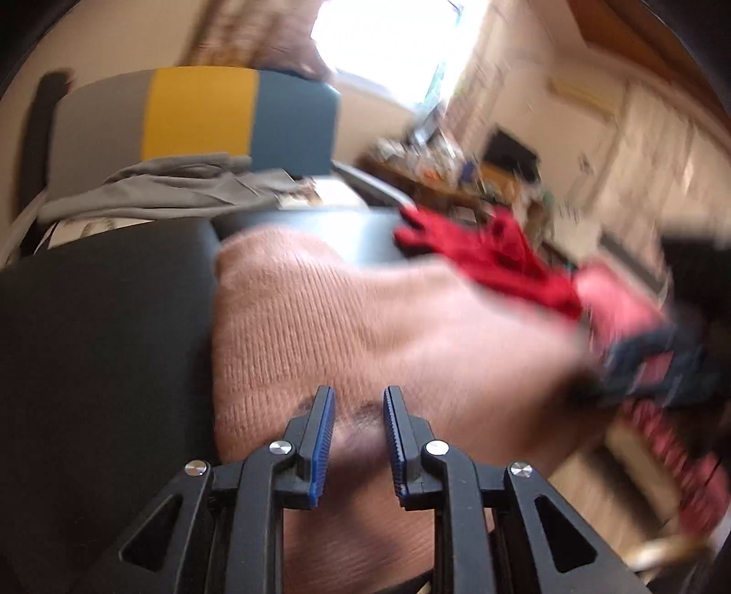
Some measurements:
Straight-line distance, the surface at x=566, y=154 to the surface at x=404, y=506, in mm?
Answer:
3467
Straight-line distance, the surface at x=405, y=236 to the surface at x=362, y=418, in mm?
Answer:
434
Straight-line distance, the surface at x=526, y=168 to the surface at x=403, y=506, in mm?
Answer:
2956
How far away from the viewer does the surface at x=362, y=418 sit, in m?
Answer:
0.120
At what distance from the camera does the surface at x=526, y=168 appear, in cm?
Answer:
206.9
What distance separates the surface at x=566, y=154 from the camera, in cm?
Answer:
201.5
